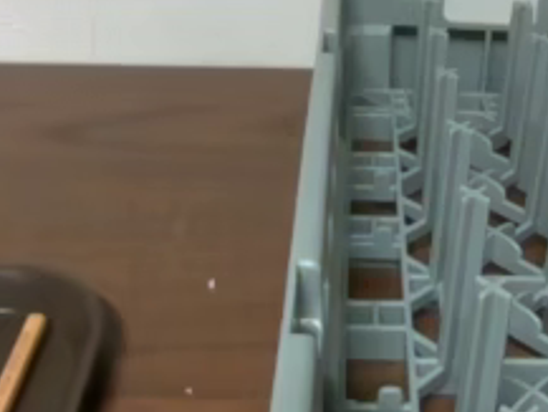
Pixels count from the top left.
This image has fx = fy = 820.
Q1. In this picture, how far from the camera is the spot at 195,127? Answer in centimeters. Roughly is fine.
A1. 53 cm.

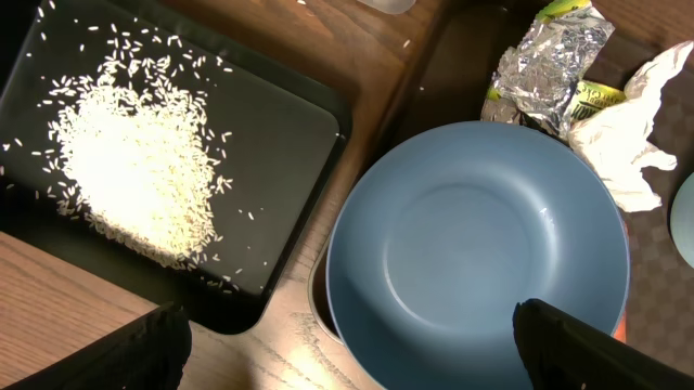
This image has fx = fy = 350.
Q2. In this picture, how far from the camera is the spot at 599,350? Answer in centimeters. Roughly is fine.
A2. 7 cm.

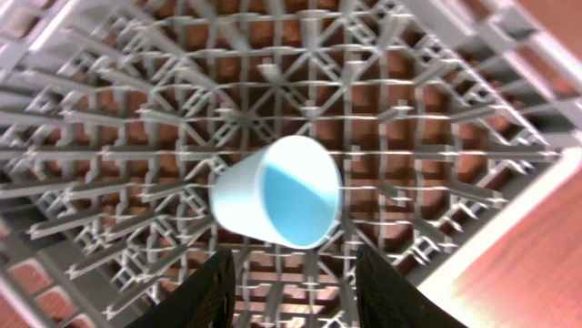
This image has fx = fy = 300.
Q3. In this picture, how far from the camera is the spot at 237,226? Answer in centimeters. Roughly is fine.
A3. 21 cm.

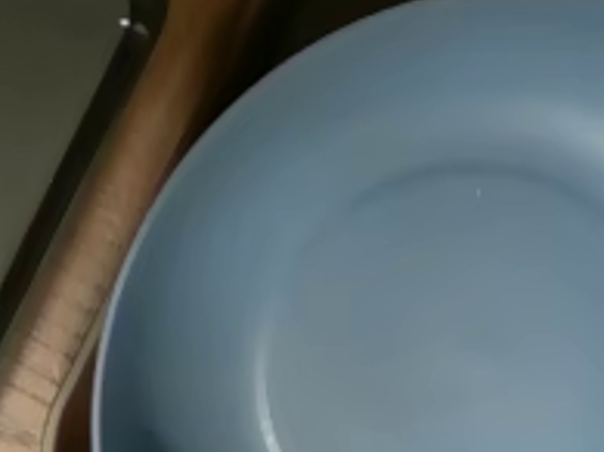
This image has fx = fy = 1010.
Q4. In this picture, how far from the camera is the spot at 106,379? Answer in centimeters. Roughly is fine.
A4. 23 cm.

